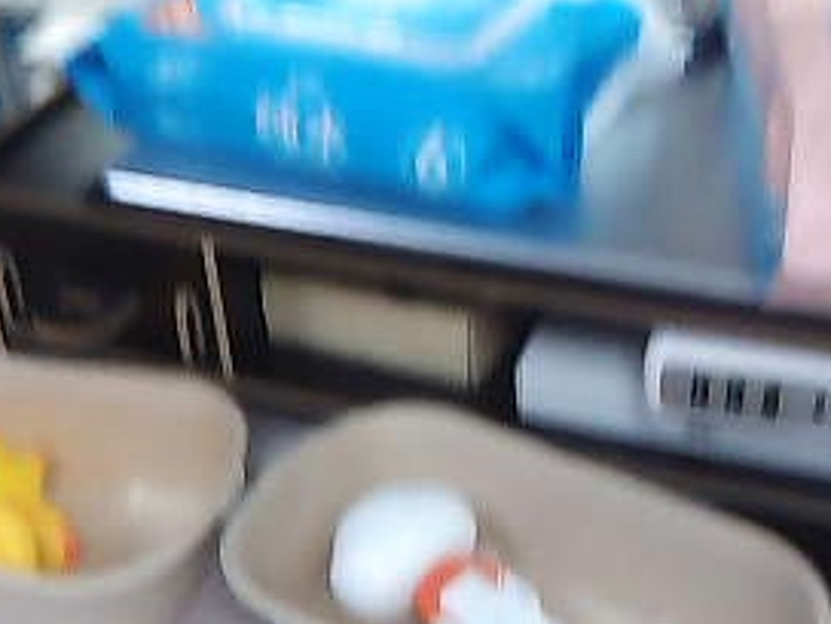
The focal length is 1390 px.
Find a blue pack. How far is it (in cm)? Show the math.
Location: (331, 56)
Edge pixels: (103, 32), (597, 94)
Size in pixels = √((597 - 103)² + (94 - 32)²) = 498 px
Actual size ≈ 18.4 cm
Depth = focal length × actual size / size in pixels = 1390 × 18.4 / 498 = 51.4 cm
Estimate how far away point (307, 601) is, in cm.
46.5
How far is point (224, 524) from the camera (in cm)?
49.6
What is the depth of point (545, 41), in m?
0.478
